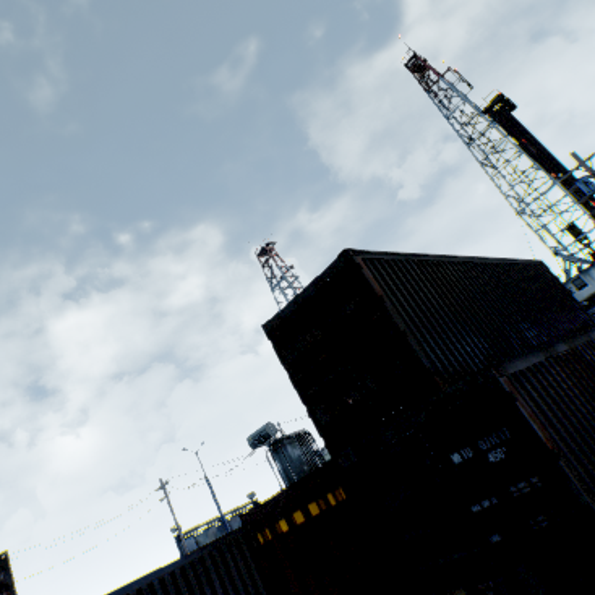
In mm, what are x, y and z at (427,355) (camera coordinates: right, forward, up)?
(2050, 9009, -920)

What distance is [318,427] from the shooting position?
10115mm

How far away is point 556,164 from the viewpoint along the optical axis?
155ft

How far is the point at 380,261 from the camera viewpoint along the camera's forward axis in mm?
10313

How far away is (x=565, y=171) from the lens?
48.9 metres

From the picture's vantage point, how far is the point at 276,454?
29581 mm

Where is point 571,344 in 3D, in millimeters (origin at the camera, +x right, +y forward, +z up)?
(4538, 9553, -741)

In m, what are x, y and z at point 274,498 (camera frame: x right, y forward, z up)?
(-0.46, 8.82, -3.27)

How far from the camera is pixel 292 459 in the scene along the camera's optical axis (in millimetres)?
29426

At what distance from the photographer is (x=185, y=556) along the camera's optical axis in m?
12.5

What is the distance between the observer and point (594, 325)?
18.2 m

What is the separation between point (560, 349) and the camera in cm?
896
